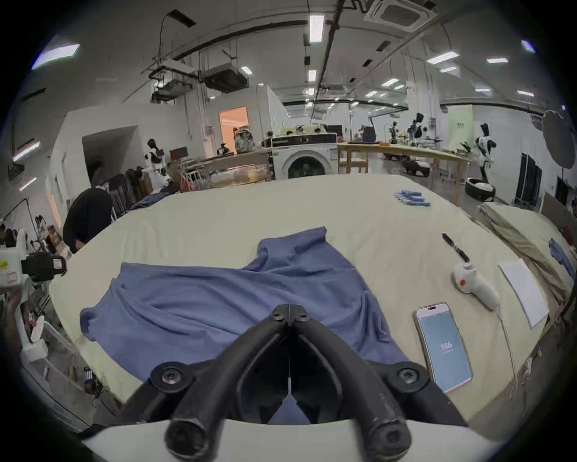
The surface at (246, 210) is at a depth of 65.9 cm.
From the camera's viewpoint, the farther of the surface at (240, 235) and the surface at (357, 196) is the surface at (357, 196).
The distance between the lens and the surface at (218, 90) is 442.1 cm.
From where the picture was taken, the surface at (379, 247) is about 37.4 cm away.
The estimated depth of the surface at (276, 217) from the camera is 57.8 cm.
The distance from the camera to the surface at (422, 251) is 33.0 cm.
